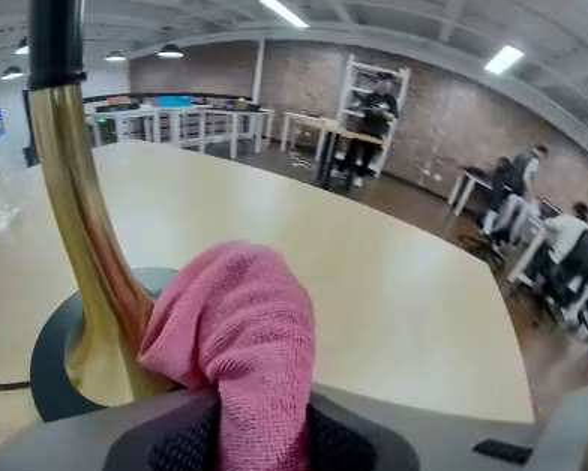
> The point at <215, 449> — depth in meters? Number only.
0.067
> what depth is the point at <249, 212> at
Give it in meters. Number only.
0.322
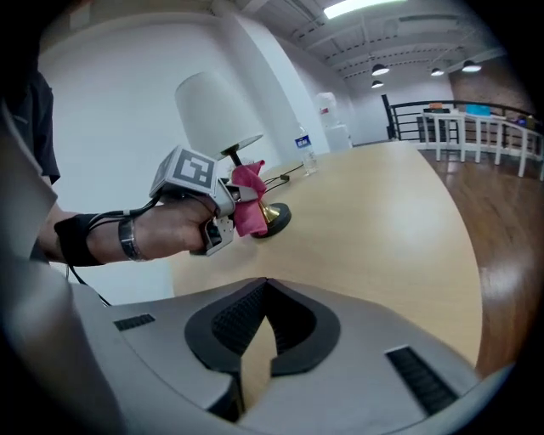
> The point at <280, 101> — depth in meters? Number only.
0.979
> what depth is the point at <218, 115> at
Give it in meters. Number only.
0.187
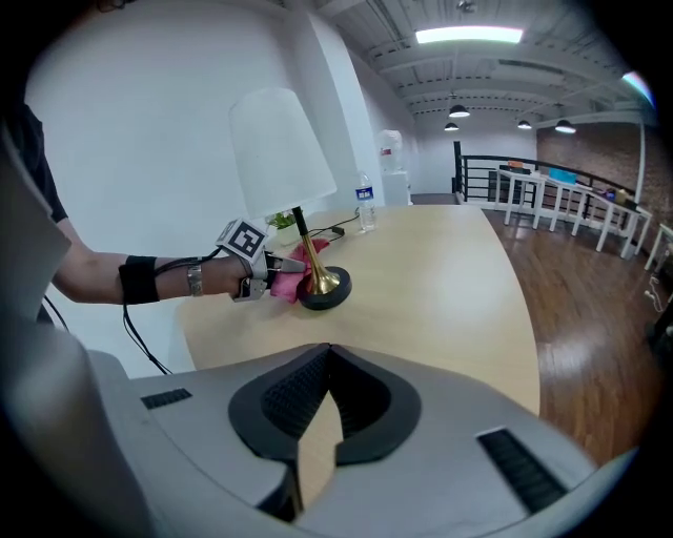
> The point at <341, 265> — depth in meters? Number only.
0.461
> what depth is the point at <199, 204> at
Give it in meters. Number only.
0.566
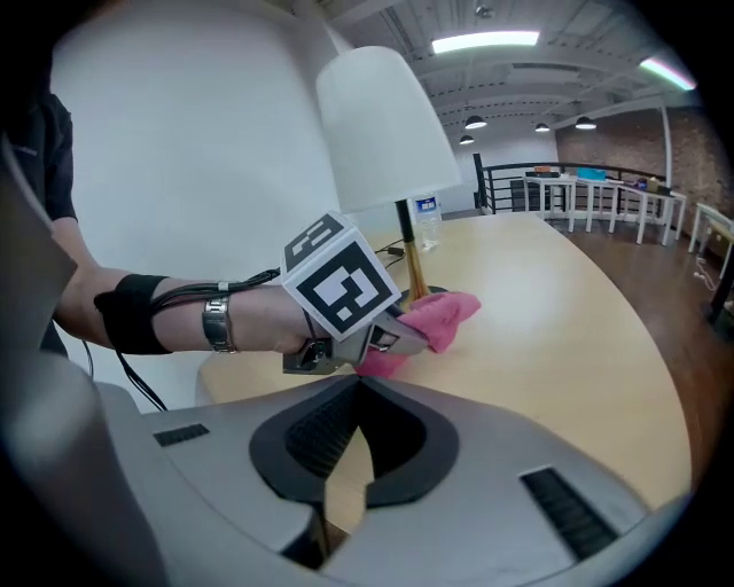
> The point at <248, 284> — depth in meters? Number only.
0.135
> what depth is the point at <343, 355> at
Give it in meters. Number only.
0.147
